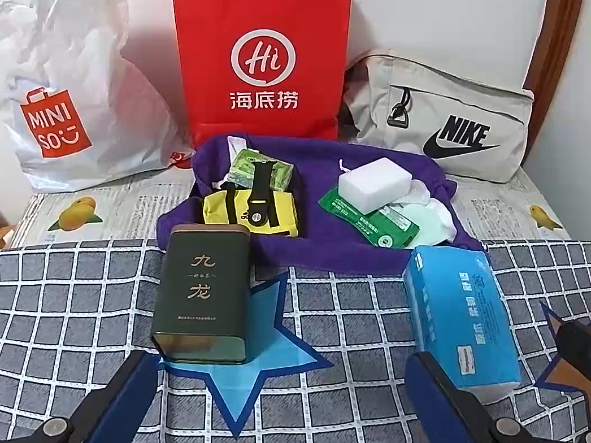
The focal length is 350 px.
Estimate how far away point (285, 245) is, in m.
0.36
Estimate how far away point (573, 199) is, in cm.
54.0
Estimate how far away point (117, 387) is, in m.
0.09
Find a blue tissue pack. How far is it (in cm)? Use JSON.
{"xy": [460, 321], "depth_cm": 27.9}
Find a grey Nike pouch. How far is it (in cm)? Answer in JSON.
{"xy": [446, 117], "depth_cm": 45.4}
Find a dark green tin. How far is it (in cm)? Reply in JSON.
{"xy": [203, 298], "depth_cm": 28.1}
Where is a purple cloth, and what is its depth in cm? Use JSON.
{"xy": [344, 253], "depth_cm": 35.9}
